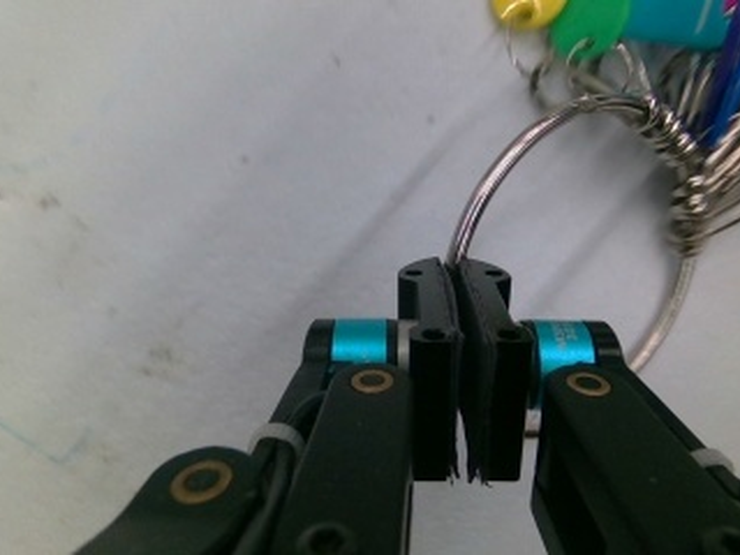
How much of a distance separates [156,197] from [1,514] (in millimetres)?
101

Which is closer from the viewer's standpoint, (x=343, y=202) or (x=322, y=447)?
(x=322, y=447)

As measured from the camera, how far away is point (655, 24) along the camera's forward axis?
0.420 feet

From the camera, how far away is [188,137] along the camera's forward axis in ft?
0.481

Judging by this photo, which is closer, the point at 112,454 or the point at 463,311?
the point at 463,311

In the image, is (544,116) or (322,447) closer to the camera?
(322,447)

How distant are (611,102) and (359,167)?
2.85 inches

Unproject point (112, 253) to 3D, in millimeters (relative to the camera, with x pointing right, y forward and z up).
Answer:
(-74, 148, 7)

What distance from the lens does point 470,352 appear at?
0.275ft

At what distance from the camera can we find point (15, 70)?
147mm

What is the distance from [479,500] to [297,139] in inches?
4.69

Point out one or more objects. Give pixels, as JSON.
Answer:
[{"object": "key ring", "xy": [553, 123]}]

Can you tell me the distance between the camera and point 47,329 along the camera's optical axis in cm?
14.9

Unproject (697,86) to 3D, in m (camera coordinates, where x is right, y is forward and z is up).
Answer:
(0.092, 0.135, 0.054)

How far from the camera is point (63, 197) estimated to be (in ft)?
0.485

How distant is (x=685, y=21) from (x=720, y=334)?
90mm

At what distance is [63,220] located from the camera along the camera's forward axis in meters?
0.148

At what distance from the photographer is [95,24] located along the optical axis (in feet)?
0.480
